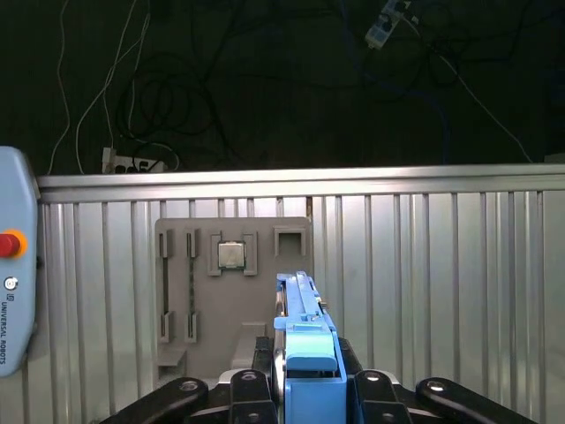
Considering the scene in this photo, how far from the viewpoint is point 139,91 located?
1.306 metres

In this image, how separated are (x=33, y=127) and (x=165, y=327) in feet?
4.187

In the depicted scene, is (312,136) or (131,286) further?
(312,136)

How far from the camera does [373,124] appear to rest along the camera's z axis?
1.311 m

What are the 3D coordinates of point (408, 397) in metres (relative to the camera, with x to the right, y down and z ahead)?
(0.039, 0.056, 0.108)

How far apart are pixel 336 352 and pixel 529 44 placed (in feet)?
5.399

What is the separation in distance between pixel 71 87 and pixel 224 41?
607 millimetres

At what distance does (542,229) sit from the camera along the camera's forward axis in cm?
48.1

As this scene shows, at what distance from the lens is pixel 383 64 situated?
1.304 m

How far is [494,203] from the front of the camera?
0.479 metres

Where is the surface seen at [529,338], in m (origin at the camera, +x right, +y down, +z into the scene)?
(0.344, 0.170, 0.481)

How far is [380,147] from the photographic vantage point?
4.308 ft

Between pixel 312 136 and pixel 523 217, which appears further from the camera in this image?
pixel 312 136

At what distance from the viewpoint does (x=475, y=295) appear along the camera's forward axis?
48.0cm

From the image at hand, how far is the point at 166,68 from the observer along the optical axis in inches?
51.26

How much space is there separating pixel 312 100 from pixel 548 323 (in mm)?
1042

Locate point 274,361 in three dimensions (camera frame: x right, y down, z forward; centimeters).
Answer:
(-0.3, 5.4, 13.0)

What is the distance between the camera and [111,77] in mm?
1308

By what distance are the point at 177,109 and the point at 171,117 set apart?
0.033m

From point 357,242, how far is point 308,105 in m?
0.942

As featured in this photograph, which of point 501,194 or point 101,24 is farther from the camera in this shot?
point 101,24
